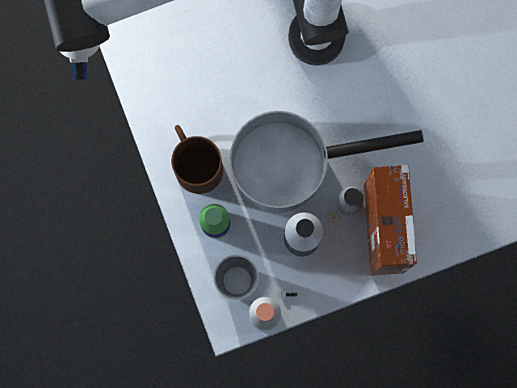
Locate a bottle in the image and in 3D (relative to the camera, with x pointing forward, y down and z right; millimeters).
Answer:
[303,234], at (2380, 67, 74)

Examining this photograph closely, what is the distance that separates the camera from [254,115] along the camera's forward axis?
8.555ft

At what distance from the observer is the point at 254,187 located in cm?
258.7

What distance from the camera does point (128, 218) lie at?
136.12 inches

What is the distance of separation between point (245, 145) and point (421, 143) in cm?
31.6

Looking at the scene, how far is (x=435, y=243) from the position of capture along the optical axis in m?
2.58

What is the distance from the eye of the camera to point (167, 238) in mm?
3451

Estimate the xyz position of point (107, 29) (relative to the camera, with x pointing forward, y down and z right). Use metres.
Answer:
(2.033, -0.231, -0.213)

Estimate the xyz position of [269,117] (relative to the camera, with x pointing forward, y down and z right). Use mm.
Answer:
(2547, -134, 19)

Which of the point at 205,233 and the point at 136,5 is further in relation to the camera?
the point at 205,233

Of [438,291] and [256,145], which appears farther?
[438,291]

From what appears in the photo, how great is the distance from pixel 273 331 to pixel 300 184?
0.27 meters

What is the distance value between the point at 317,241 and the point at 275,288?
17.7 centimetres

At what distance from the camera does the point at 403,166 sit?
7.778 ft

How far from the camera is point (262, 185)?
8.490ft

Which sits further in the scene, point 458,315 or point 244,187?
point 458,315

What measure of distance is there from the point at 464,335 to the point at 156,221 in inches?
30.61

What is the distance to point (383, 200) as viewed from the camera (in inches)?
93.06
